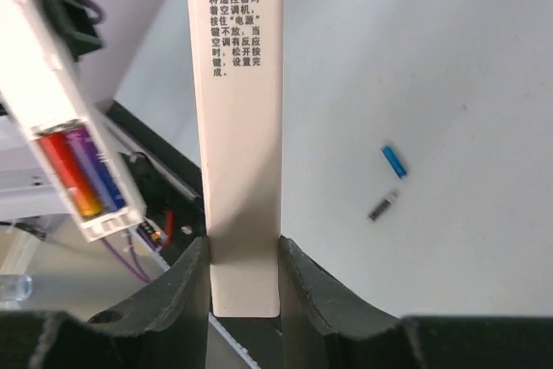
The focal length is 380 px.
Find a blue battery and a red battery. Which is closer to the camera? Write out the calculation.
Blue battery: at (400, 169), depth ≈ 44.4 cm
Red battery: at (54, 144), depth ≈ 16.9 cm
Comparison: 16.9 < 44.4
Closer to the camera: red battery
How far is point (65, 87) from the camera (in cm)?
16.2
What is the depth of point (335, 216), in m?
0.484
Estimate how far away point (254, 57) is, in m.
0.118
